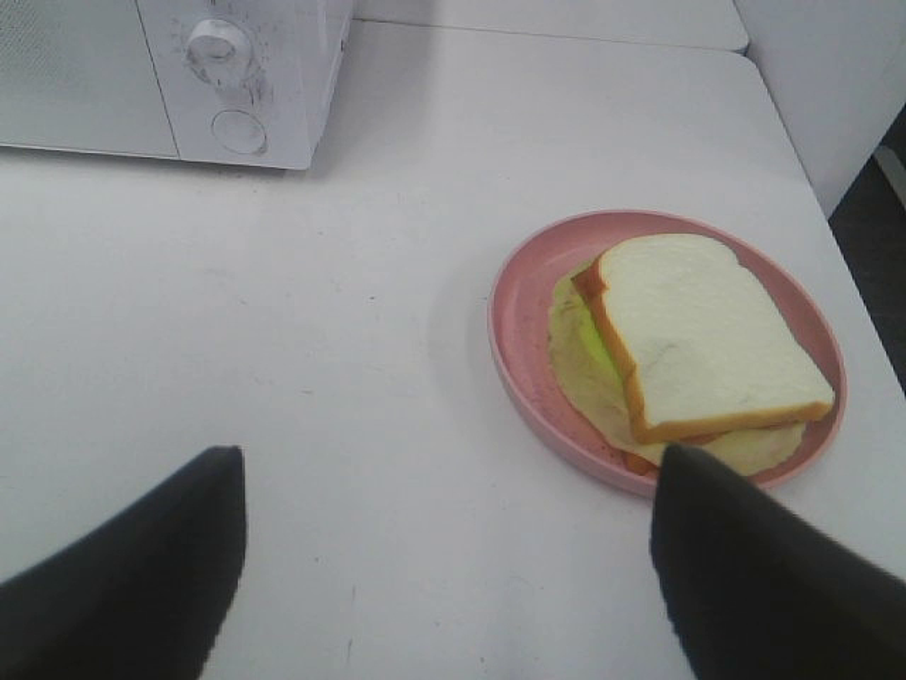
direction to move the pink plate @ (571, 241) to reach the microwave @ (213, 81), left or right: left
Centring the sandwich @ (671, 346) horizontally in the photo means moving it to the left.
the on-screen vertical direction for getting the sandwich @ (671, 346) to the pink plate @ (571, 241) is up
